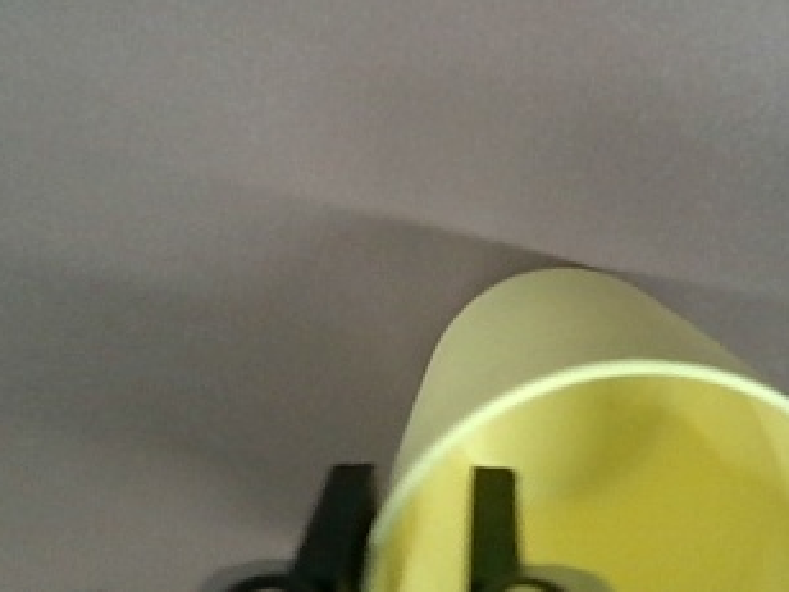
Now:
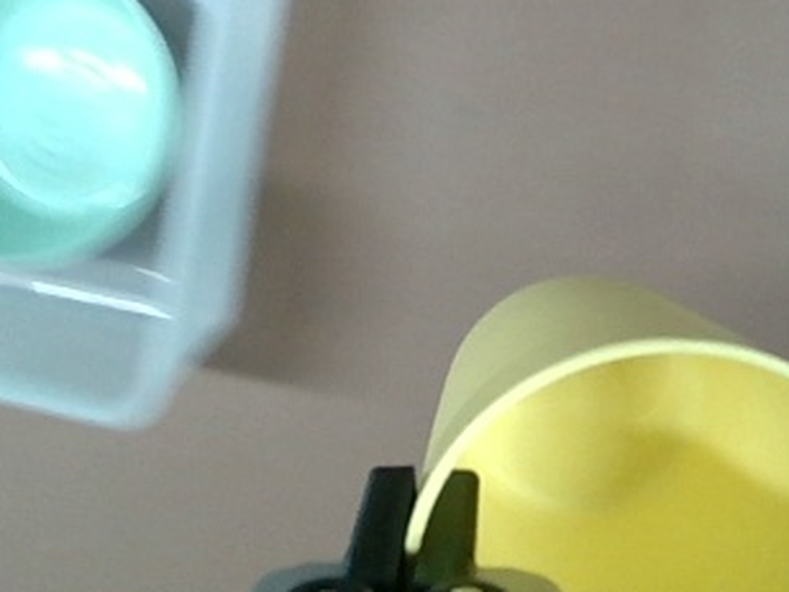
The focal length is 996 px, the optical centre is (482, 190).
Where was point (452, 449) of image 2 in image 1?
moved
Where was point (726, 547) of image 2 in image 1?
moved
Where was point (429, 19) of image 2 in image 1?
out of view
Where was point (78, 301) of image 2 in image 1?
out of view
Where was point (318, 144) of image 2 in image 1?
out of view
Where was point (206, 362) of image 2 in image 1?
out of view
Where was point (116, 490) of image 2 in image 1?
out of view
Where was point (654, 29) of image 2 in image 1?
out of view
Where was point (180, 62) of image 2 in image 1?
out of view
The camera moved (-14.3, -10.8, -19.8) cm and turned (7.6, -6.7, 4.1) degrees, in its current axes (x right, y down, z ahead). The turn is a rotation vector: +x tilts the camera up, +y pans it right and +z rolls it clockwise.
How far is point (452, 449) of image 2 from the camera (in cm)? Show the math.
In image 1: it moved, so can't triangulate
Depth by eye ~ 14.0 cm
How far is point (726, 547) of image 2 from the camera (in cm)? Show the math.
In image 1: it moved, so can't triangulate
Depth by eye ~ 18.4 cm
